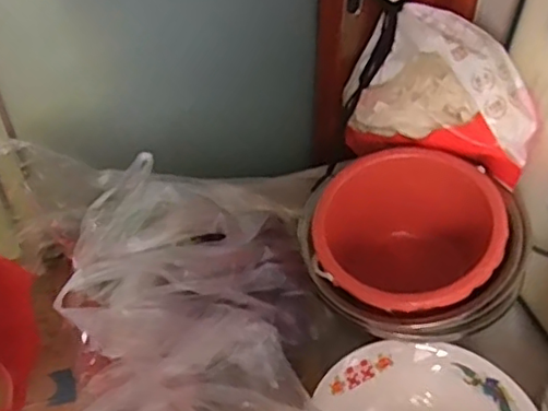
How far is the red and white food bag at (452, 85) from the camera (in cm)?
73.8
